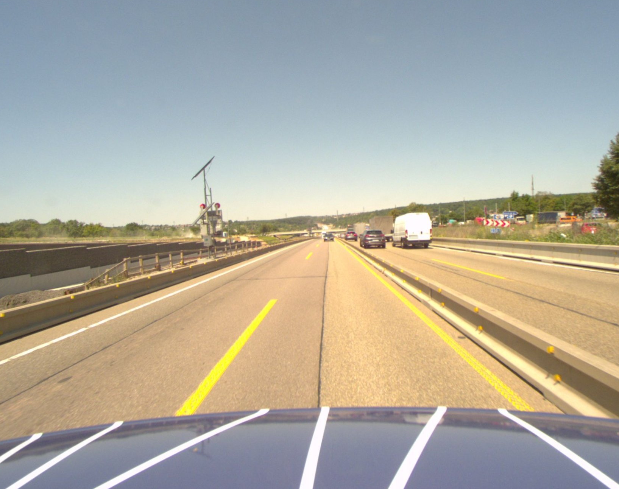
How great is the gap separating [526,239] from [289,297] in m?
13.8

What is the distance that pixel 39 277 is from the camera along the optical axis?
144 ft

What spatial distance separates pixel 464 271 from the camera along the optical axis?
12.8 meters

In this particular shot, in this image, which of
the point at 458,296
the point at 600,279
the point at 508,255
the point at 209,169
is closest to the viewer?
the point at 458,296

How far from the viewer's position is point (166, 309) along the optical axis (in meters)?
8.45

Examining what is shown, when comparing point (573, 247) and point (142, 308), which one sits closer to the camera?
point (142, 308)

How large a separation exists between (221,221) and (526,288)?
1674 centimetres

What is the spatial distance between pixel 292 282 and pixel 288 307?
3.78m

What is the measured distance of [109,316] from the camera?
814 cm

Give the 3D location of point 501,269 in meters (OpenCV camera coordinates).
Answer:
(7.30, 0.95, 12.76)

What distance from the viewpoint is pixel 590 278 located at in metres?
10.2

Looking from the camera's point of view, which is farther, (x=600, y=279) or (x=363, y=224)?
(x=363, y=224)

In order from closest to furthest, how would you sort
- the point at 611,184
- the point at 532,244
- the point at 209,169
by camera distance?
1. the point at 532,244
2. the point at 209,169
3. the point at 611,184

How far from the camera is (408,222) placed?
25166 millimetres

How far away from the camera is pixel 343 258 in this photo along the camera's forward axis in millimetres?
20048

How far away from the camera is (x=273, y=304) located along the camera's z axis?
8168 millimetres

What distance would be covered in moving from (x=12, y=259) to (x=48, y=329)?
146ft

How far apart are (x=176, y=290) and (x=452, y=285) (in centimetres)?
860

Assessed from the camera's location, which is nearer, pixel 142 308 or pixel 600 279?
pixel 142 308

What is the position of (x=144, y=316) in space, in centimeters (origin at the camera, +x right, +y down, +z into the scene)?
(-359, 157, 780)

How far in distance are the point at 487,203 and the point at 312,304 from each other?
24.4 meters

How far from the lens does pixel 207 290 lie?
10.8 metres

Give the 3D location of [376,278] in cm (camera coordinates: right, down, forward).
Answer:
(231, 115, 1166)
